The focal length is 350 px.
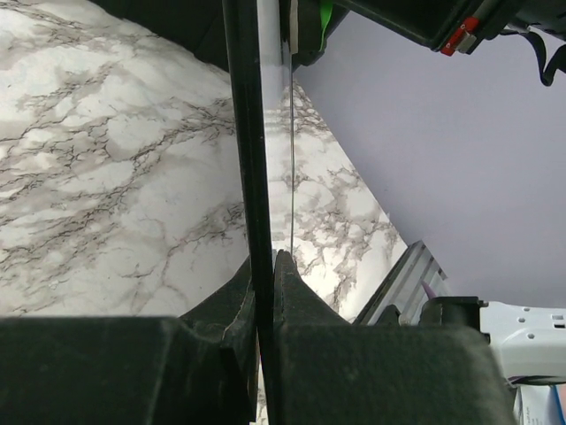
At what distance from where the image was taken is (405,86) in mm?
603

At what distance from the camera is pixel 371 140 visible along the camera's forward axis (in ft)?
2.193

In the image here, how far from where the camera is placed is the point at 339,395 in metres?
0.031

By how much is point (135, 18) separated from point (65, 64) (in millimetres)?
137

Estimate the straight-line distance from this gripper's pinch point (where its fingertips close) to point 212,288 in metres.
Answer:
0.221

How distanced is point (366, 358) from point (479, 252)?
69.6cm

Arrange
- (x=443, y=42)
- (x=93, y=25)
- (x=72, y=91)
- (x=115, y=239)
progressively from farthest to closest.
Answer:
1. (x=93, y=25)
2. (x=72, y=91)
3. (x=115, y=239)
4. (x=443, y=42)

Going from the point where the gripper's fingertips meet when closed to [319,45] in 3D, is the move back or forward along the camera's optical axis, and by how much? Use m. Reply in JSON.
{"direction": "forward", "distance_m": 0.030}

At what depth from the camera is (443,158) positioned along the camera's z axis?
0.610 m

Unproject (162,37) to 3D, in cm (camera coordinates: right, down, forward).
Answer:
(-17.0, -24.7, 47.4)

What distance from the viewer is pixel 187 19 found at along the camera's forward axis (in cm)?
45.5

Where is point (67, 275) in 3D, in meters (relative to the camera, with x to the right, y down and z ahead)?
(-0.174, 0.047, 0.274)

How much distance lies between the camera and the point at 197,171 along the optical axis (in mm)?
409

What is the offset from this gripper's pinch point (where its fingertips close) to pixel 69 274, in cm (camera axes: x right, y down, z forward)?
(-16.7, 2.7, 12.6)

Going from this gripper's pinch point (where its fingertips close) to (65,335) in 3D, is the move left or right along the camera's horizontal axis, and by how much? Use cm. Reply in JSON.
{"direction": "left", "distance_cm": 1.6}

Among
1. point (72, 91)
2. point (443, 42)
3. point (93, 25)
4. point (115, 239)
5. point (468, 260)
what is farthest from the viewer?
point (468, 260)

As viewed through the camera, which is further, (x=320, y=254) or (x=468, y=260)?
(x=468, y=260)

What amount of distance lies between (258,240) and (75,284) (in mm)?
249

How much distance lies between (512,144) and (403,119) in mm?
178

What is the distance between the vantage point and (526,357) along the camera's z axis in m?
0.328

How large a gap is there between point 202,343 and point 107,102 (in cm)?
39.7

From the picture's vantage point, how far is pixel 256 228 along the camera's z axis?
0.089m

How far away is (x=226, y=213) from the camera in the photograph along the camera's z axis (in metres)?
0.409

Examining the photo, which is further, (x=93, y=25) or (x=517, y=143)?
(x=517, y=143)

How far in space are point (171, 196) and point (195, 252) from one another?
2.63 inches

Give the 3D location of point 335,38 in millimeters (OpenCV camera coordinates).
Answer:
(93, -330, 638)

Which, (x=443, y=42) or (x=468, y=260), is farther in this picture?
(x=468, y=260)
